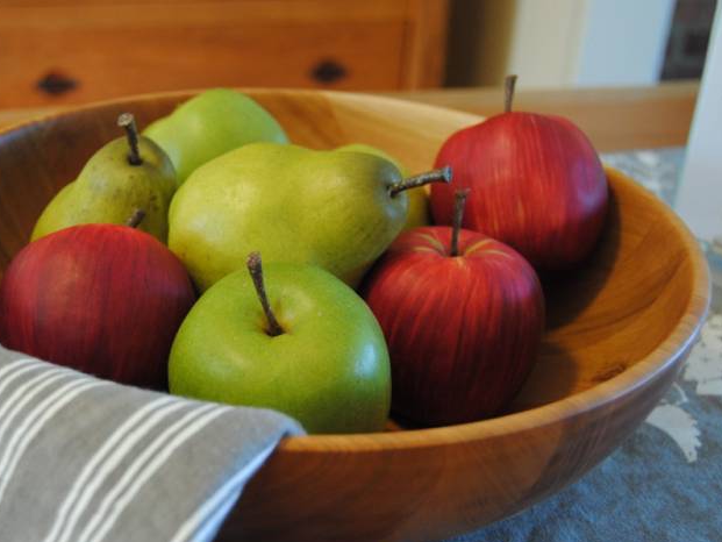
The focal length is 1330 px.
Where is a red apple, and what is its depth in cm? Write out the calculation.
Location: (456, 325)
Opposite edges: (447, 227), (463, 422)
Apparent span = sqrt((463 - 447)^2 + (422 - 227)^2) = 196 px
Actual span: about 7.2 cm
Distance = focal length * actual span / apparent span = 1330 * 7.2 / 196 = 48.9 cm
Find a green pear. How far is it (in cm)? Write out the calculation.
Location: (290, 211)
Opposite edges: (169, 222), (445, 178)
Apparent span = sqrt((445 - 169)^2 + (222 - 178)^2) = 279 px
Actual span: about 10.6 cm
Distance = focal length * actual span / apparent span = 1330 * 10.6 / 279 = 50.5 cm
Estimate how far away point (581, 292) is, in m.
0.560
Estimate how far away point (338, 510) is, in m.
0.385
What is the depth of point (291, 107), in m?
0.666
